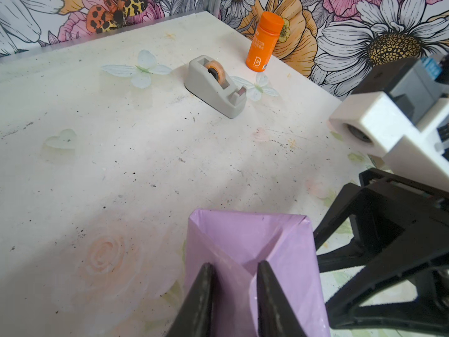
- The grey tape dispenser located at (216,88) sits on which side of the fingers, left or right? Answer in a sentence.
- Measured against the claw, the grey tape dispenser located at (216,88) lies left.
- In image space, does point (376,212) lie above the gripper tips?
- Yes.
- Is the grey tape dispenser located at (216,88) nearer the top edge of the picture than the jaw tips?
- Yes.
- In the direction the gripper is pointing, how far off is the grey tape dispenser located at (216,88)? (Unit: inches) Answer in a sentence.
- The forward offset of the grey tape dispenser located at (216,88) from the gripper's fingertips along the gripper's axis is 12.8 inches.
